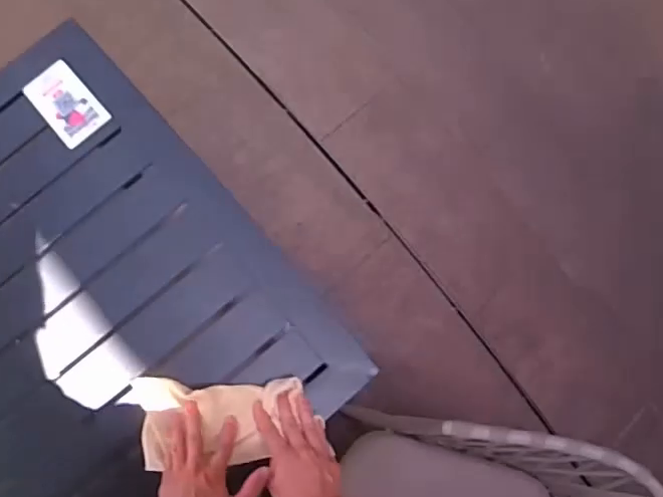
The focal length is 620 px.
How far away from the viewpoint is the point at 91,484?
0.707m

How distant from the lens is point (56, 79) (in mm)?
774

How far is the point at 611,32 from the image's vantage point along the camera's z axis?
1.850m

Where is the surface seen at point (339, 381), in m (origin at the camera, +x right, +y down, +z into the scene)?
(0.013, 0.173, 0.795)

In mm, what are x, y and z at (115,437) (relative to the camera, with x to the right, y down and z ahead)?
(-266, 242, 718)

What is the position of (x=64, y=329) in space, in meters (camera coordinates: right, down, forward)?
(-0.336, 0.106, 0.728)

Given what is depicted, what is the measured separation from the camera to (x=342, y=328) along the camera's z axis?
808 millimetres

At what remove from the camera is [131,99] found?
797mm

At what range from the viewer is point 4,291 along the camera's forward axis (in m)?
0.718

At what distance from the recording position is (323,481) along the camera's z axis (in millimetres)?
662

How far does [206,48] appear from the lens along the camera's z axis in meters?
1.658

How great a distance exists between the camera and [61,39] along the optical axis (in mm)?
792

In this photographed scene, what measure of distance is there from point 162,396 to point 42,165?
1.140 feet
